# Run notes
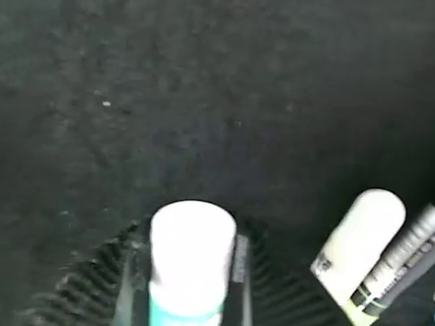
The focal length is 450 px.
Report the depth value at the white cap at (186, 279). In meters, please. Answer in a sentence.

From the lens, the white cap at (186, 279) is about 0.109 m away.

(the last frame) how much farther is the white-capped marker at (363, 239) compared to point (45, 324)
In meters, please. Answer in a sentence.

Depth-wise, the white-capped marker at (363, 239) exceeds point (45, 324) by 0.026 m.

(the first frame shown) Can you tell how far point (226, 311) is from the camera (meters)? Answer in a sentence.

The z-distance from the camera to point (226, 311) is 0.144 m.

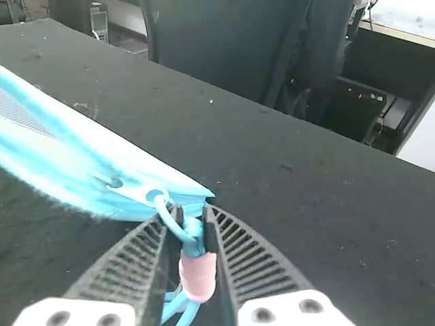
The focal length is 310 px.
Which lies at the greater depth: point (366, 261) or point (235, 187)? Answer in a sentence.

Comparing point (235, 187) and point (366, 261), the more distant object is point (235, 187).

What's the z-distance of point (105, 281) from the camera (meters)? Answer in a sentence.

Point (105, 281) appears at a camera distance of 0.087 m.

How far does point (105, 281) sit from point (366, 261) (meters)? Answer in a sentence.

A string stretched from point (366, 261) to point (105, 281) would measure 0.250 m.

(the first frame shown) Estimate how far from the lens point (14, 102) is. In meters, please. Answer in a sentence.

The photo places point (14, 102) at a depth of 0.107 m.

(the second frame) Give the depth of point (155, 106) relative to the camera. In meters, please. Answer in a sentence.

Judging by eye, point (155, 106) is 0.412 m from the camera.

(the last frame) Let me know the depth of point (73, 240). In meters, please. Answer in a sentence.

Relative to the camera, point (73, 240) sits at a depth of 0.251 m.

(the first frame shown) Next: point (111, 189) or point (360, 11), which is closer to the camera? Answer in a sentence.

Comparing how far point (111, 189) and point (360, 11) are from the camera, the nearer is point (360, 11).

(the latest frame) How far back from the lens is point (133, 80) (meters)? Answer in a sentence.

The z-distance from the camera to point (133, 80) is 0.460 m.

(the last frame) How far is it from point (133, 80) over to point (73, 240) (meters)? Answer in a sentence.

The real-world distance between point (133, 80) and point (73, 240) is approximately 0.279 m.

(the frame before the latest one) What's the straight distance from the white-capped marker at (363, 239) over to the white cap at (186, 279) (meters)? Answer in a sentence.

A straight line from the white-capped marker at (363, 239) to the white cap at (186, 279) would be 0.045 m long.

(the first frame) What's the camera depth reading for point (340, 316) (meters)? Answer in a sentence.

Looking through the camera, point (340, 316) is about 0.092 m away.

